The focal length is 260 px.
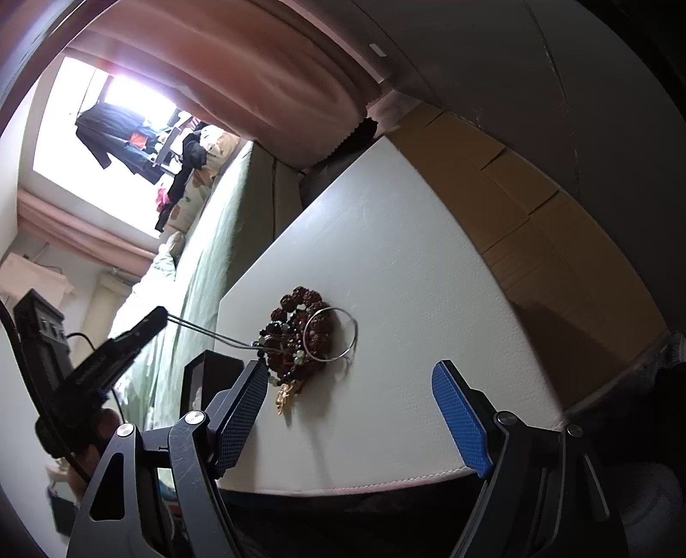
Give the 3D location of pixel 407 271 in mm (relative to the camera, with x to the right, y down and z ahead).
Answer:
(47, -19, 202)

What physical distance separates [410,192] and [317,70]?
4.101 ft

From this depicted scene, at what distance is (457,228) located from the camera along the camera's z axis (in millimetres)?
180

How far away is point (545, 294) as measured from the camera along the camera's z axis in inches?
18.25

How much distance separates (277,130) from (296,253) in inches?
47.78

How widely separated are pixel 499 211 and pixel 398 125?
2.627 feet

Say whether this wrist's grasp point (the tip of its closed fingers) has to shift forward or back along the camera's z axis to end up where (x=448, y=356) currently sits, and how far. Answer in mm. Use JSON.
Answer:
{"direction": "forward", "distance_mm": 24}

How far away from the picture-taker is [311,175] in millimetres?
1507

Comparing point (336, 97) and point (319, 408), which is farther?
point (336, 97)

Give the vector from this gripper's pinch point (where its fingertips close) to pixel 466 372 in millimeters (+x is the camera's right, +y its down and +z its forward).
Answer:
(69, 9, 12)

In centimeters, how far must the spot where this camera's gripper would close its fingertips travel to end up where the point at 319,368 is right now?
11.3

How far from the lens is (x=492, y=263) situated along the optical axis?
1.901 feet

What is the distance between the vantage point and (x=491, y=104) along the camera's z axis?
514mm

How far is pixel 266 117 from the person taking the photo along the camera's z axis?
1.10m

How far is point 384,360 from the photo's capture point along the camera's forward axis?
189 mm

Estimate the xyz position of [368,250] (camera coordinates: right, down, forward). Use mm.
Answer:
(20, -42, 244)

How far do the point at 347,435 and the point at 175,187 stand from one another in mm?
2108

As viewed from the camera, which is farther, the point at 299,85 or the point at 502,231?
the point at 299,85

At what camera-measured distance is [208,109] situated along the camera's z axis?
99.7cm

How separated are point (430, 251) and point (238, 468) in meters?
0.33

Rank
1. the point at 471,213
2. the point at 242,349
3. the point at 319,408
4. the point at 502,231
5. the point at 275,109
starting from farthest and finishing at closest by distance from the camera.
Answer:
the point at 275,109 → the point at 471,213 → the point at 502,231 → the point at 242,349 → the point at 319,408

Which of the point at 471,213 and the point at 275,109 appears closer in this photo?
the point at 471,213

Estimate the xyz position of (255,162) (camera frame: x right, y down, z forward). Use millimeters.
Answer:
(-435, -632, 1095)

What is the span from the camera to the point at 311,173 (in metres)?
1.51

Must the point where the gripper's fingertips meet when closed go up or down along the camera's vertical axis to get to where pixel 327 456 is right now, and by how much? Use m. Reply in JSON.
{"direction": "down", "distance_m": 0.094}

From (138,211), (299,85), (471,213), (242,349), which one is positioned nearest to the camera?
(242,349)

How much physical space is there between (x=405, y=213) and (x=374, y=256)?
0.05 meters
